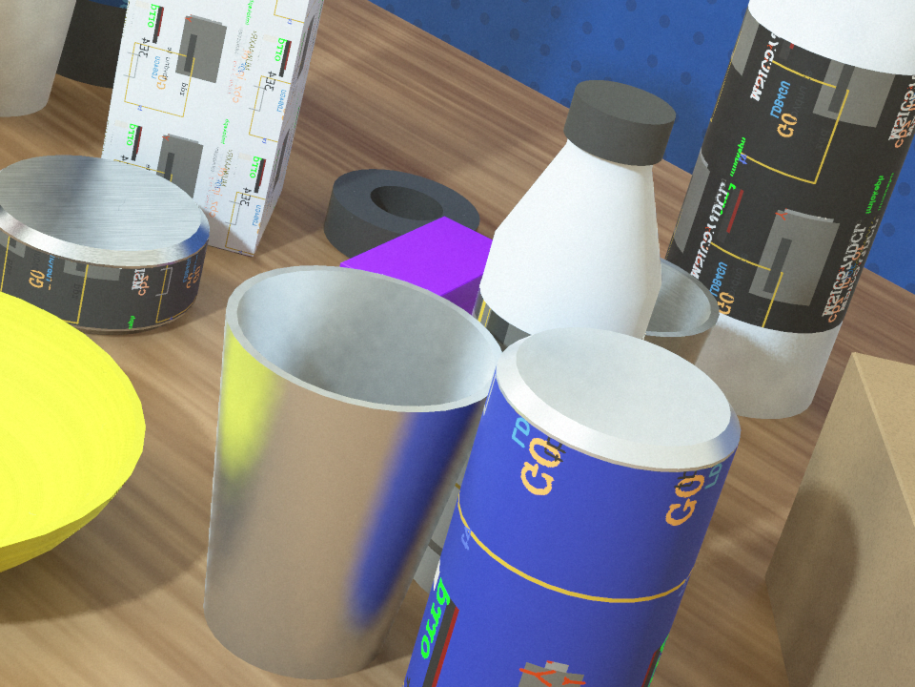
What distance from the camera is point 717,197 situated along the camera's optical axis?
0.746 meters

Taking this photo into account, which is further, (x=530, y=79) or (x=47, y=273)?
(x=530, y=79)

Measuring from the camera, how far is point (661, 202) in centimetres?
94.9

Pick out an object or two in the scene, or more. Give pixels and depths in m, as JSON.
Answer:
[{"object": "cup", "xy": [334, 463], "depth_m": 0.516}]

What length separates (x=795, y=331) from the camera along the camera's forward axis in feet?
2.482

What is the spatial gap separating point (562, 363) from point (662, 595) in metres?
0.066

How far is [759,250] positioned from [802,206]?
0.079 feet

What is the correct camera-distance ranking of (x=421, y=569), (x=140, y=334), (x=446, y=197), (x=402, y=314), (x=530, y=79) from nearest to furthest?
(x=402, y=314) → (x=421, y=569) → (x=140, y=334) → (x=446, y=197) → (x=530, y=79)

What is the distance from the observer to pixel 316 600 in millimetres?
544

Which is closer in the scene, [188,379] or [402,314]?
[402,314]

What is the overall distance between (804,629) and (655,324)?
0.408 ft

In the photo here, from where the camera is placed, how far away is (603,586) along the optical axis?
1.621 ft

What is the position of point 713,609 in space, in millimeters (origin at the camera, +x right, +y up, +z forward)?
(85, -89, 647)

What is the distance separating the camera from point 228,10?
0.742 m

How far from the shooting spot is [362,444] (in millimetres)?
512

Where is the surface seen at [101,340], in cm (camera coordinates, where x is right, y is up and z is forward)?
(-12.9, 0.1, 70.2)

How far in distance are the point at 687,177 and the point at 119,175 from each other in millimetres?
347

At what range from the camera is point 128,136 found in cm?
76.9
